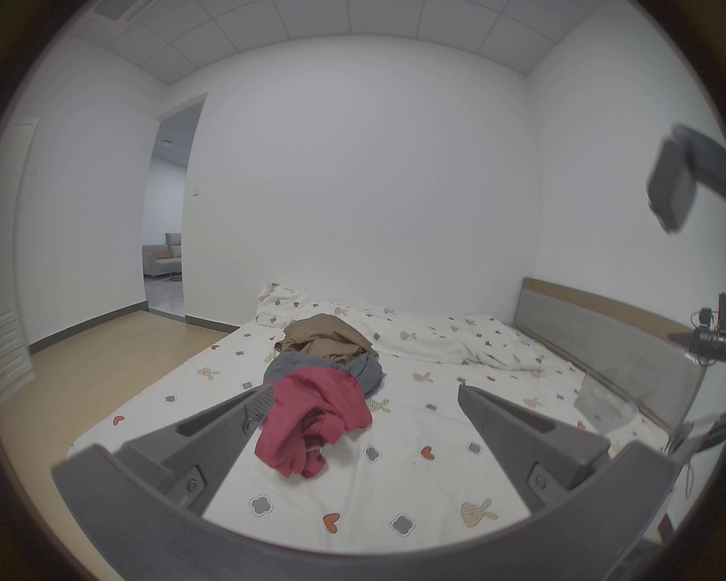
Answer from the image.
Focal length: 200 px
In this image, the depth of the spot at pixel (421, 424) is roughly 19in.
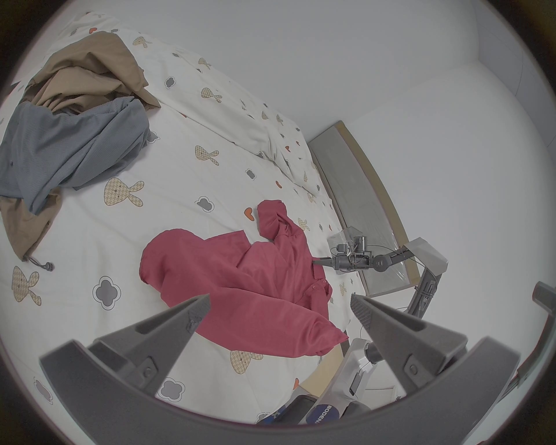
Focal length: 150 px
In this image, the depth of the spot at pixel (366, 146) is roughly 45in.
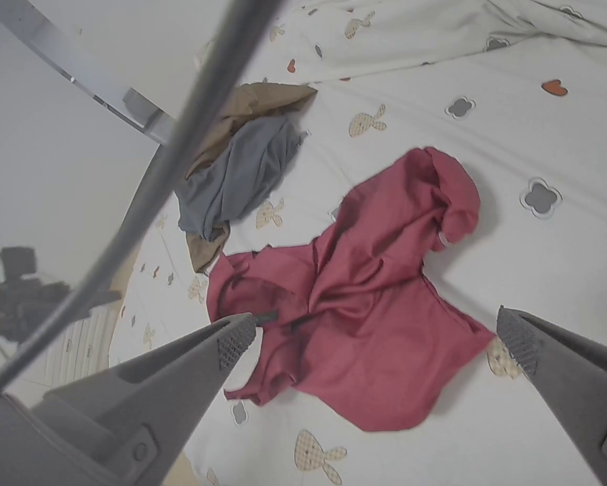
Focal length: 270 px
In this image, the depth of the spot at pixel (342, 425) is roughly 12in.
